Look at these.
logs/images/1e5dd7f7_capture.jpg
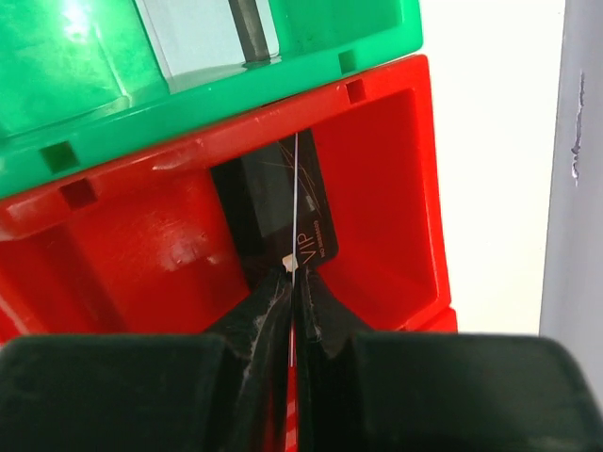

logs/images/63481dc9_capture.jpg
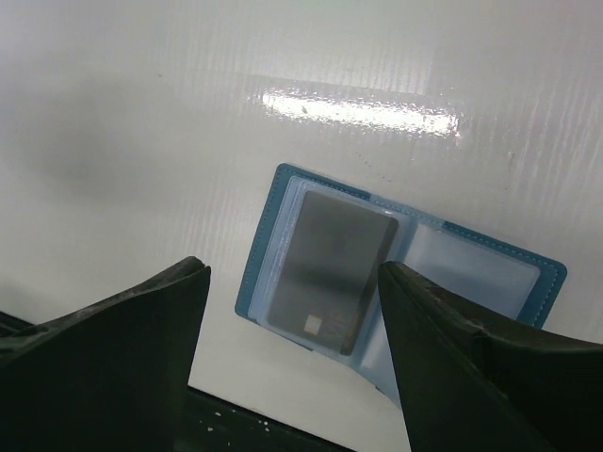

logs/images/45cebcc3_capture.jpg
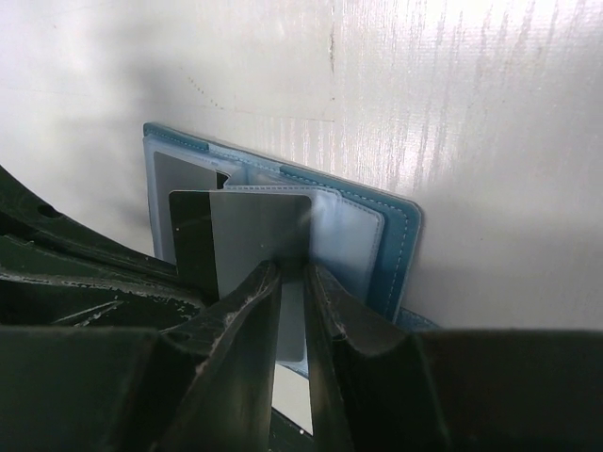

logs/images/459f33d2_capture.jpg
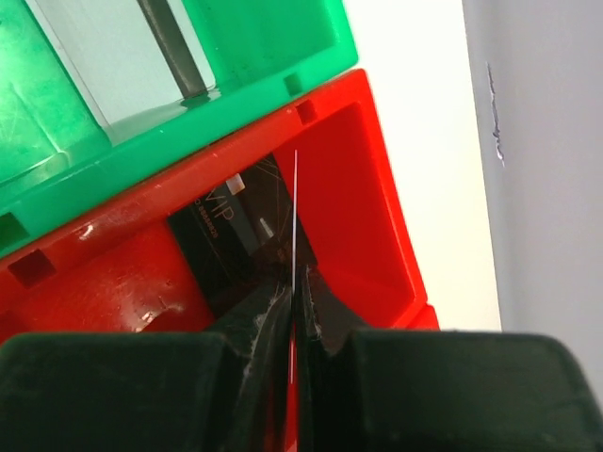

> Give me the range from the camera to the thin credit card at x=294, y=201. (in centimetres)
about 20.5 centimeters
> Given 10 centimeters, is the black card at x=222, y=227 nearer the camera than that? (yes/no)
no
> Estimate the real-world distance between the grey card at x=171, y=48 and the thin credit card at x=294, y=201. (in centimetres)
about 9.5 centimeters
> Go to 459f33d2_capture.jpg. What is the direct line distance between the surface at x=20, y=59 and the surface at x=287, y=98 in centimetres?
about 9.9 centimeters
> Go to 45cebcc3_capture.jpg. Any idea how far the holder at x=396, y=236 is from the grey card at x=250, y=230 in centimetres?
about 5.9 centimeters
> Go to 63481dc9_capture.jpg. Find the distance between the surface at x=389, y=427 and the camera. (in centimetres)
about 22.3 centimeters
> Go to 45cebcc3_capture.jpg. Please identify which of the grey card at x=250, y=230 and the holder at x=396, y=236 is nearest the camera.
the holder
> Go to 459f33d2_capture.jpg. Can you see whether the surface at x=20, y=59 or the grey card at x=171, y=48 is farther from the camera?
the grey card at x=171, y=48
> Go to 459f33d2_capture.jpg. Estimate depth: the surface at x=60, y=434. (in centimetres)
about 2.8 centimeters
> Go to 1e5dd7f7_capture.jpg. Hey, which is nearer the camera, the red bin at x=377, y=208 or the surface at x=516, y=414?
the surface at x=516, y=414
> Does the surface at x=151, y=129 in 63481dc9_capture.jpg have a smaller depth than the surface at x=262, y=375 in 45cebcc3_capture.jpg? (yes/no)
no
